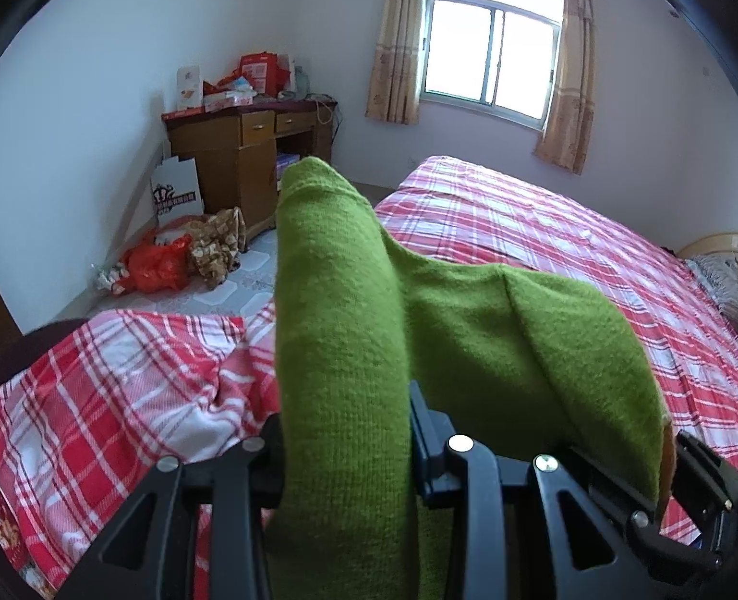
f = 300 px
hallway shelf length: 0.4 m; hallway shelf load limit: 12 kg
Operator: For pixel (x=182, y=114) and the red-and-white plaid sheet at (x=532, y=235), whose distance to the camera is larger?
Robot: Pixel (x=182, y=114).
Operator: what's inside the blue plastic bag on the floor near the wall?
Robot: the plastic bag on the floor is red, not blue, and you can't clearly see what's in it.
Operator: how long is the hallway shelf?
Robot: the hallway shelf is 0.4 m long.
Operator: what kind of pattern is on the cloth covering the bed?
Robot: it has a red and white plaid pattern.
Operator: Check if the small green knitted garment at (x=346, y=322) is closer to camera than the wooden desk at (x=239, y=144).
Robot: Yes.
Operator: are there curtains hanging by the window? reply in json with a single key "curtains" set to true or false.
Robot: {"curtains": true}
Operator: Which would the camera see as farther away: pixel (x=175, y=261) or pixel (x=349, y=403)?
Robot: Pixel (x=175, y=261).
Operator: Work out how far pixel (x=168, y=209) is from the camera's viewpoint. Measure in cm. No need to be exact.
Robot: 131 centimetres.
